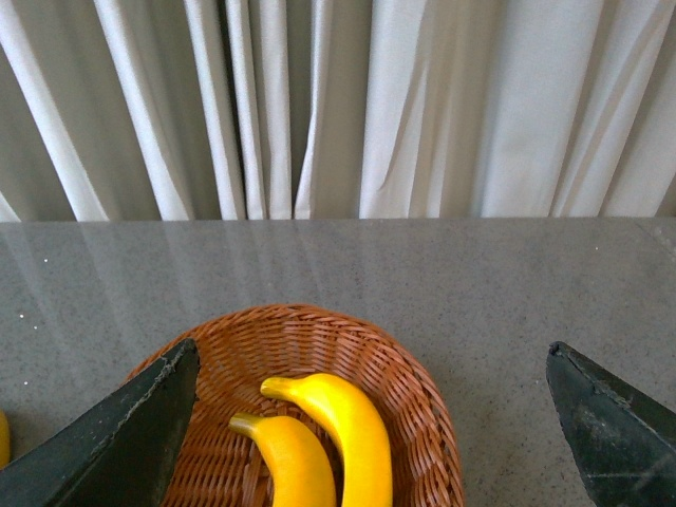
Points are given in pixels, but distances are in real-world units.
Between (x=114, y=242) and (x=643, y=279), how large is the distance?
709mm

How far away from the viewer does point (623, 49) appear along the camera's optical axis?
1.595ft

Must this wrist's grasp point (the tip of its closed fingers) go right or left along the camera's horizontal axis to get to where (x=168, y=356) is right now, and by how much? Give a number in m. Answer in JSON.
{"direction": "left", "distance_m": 0.044}

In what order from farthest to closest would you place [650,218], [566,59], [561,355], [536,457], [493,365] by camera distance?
[650,218]
[566,59]
[493,365]
[536,457]
[561,355]

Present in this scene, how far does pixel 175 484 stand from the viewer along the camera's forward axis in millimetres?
299

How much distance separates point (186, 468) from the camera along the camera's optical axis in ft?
1.01

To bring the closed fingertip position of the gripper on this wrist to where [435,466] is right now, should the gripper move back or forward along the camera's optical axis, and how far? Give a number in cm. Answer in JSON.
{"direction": "forward", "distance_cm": 15.2}

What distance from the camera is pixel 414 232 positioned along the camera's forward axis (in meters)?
0.62

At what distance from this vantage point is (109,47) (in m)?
0.52

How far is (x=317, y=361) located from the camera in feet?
1.22

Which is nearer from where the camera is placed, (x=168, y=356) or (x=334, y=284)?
(x=168, y=356)

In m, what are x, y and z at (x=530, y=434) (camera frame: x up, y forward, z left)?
(-0.144, 0.341, -0.157)

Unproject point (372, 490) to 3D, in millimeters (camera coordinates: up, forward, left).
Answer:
(-135, 244, -20)

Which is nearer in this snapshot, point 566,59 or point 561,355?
point 561,355

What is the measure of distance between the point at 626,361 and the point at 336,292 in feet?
1.00

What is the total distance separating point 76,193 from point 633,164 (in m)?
0.82

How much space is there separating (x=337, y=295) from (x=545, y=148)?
348mm

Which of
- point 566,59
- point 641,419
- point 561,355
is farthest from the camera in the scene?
point 566,59

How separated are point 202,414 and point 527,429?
0.27m

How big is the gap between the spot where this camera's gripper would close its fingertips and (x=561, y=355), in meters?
0.04

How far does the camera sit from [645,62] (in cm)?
49.3

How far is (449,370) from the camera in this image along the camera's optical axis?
0.40m

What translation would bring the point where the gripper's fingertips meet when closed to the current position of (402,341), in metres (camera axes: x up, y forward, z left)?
(-0.063, 0.330, -0.058)

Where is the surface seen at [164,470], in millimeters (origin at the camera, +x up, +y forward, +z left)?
(-43, 84, 35)

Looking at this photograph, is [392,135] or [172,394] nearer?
[172,394]

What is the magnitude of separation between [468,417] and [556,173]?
39.7cm

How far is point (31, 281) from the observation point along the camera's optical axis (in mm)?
533
